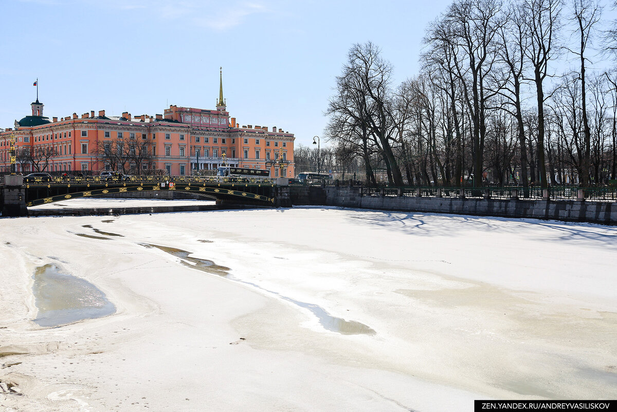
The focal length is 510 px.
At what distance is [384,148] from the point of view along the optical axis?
5131cm

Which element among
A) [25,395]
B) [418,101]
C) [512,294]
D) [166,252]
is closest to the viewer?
[25,395]

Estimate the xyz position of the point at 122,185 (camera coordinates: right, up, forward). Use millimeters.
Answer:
(-17534, 1940, 47938)

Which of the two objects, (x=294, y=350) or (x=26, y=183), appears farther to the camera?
(x=26, y=183)

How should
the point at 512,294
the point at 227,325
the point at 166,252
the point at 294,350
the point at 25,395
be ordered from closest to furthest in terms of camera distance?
1. the point at 25,395
2. the point at 294,350
3. the point at 227,325
4. the point at 512,294
5. the point at 166,252

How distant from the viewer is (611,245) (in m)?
22.2

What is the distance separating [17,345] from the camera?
28.7 ft

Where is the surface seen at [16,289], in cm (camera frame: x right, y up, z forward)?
(-784, -223, 1363)

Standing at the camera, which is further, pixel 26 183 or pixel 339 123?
pixel 339 123

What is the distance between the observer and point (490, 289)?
529 inches

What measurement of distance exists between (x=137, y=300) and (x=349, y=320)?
5.33 meters

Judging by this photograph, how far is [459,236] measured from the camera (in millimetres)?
26125

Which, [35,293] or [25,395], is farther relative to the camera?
[35,293]

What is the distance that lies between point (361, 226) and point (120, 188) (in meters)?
25.0

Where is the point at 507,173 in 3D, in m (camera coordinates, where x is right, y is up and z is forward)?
(29.99, 4.88, 76.50)

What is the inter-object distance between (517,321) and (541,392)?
3.56 metres

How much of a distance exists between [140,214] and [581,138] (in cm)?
4241

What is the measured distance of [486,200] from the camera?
4069cm

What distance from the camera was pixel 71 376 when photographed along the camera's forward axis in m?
7.30

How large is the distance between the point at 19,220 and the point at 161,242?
62.6 feet

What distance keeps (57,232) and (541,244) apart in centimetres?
2544

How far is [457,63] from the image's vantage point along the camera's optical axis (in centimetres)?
4372

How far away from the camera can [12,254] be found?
800 inches
